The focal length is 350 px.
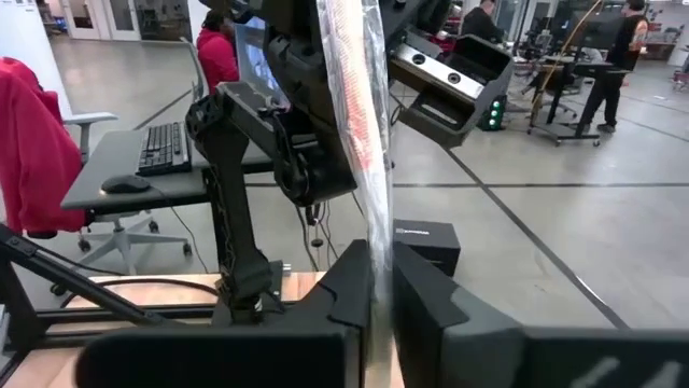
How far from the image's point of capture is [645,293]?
2.15 metres

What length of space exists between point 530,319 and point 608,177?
2624mm

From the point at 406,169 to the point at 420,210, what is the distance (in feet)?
2.59

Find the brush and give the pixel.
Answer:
[350,87]

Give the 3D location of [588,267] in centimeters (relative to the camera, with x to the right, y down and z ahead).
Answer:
(164.9, 49.0, 233.9)

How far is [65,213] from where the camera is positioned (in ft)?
4.67

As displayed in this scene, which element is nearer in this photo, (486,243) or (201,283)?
(201,283)

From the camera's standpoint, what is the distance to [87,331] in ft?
2.04

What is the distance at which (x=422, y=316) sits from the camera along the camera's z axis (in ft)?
0.23

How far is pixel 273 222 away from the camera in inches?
103.01

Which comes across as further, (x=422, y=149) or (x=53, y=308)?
(x=422, y=149)

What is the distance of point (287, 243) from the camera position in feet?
7.88

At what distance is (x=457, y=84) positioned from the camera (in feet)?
0.57

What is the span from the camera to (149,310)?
1.997 ft

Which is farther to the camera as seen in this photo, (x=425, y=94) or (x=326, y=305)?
(x=425, y=94)

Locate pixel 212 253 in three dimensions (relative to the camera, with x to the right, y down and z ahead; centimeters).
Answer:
(-83.5, 36.9, 220.2)

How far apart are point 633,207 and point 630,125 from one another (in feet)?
9.58

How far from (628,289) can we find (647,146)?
349.9 cm
